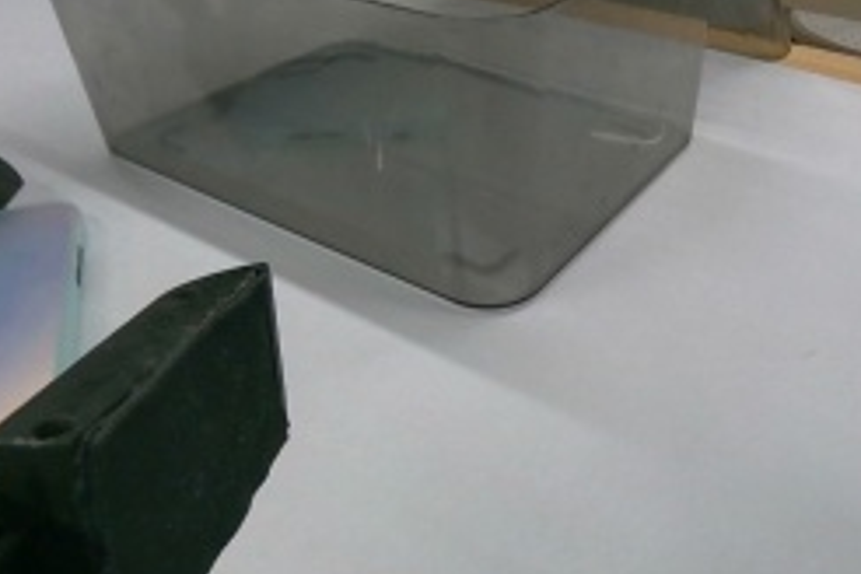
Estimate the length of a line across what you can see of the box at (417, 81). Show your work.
Physical size ~ 24.8 cm
Edges: (73, 47), (689, 108)
Size in the image = sqrt((689 - 73)**2 + (108 - 47)**2) = 619 px
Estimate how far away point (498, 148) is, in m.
0.215
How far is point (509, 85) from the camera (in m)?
0.205
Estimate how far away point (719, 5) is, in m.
0.395
